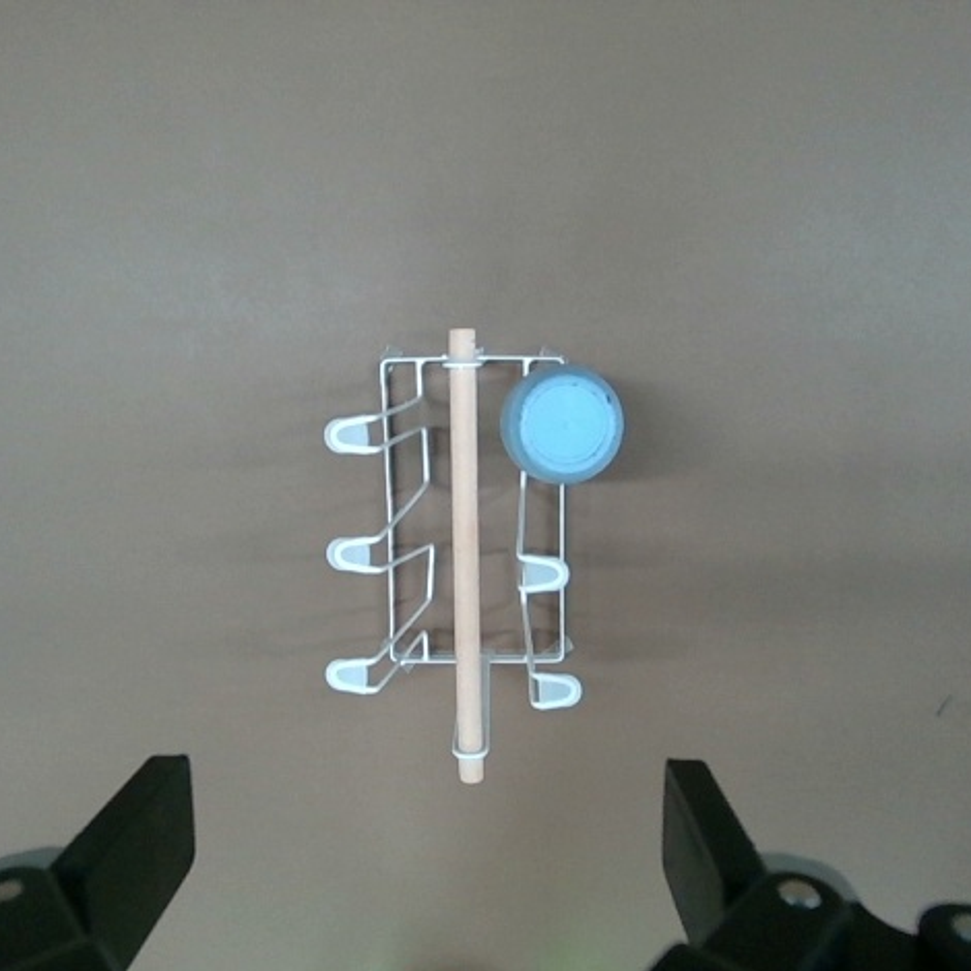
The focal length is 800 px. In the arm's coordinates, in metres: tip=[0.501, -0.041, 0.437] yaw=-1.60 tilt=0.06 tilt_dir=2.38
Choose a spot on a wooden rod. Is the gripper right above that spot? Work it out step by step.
Wooden rod: at (461, 552)
Going straight down, the gripper lands at: (478, 555)
Error right in the image ≈ -0.008 m
Error up in the image ≈ 0.002 m
Image right, in the arm's axes = (cos(yaw), sin(yaw)) = (cos(-1.60), sin(-1.60)) = (-0.029, -1.000)
Image up, in the arm's axes = (-sin(yaw), cos(yaw)) = (1.000, -0.029)
Move = error right × image right + error up × image up = -0.008 × (-0.029, -1.000) + 0.002 × (1.000, -0.029) = (0.002, 0.008) m
New position = tip + move = (0.501, -0.041) + (0.002, 0.008) = (0.503, -0.033) m
Length of the move = √(0.002² + 0.008²) = 0.008 m
Lined up (within 0.02 m)? 0.008 < 0.02, so yes
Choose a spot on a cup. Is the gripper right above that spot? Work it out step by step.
Cup: at (558, 422)
Going straight down, the gripper lands at: (478, 555)
Error right in the image ≈ 0.044 m
Error up in the image ≈ 0.070 m
Image right, in the arm's axes = (cos(yaw), sin(yaw)) = (cos(-1.60), sin(-1.60)) = (-0.029, -1.000)
Image up, in the arm's axes = (-sin(yaw), cos(yaw)) = (1.000, -0.029)
Move = error right × image right + error up × image up = 0.044 × (-0.029, -1.000) + 0.070 × (1.000, -0.029) = (0.069, -0.046) m
New position = tip + move = (0.501, -0.041) + (0.069, -0.046) = (0.570, -0.087) m
Length of the move = √(0.069² + (-0.046)²) = 0.083 m
Lined up (within 0.02 m)? 0.083 ≥ 0.02, so no
